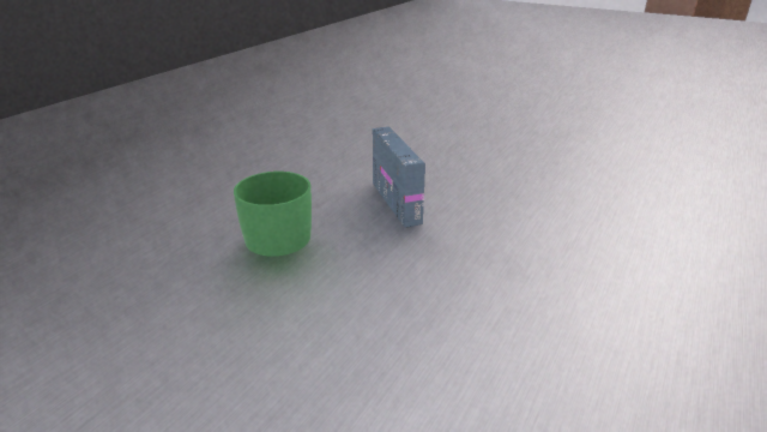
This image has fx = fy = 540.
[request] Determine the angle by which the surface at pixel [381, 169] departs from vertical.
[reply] 0°.
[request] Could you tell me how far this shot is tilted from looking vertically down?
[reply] 60°.
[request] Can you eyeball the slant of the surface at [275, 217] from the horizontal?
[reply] 88°.
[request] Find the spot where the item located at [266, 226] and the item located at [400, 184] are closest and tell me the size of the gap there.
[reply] 7 centimeters.
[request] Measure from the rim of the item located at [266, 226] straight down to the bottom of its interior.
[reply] 4 centimeters.
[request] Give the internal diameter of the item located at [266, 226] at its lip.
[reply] 6 centimeters.
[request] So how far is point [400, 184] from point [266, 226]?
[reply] 12 centimeters.
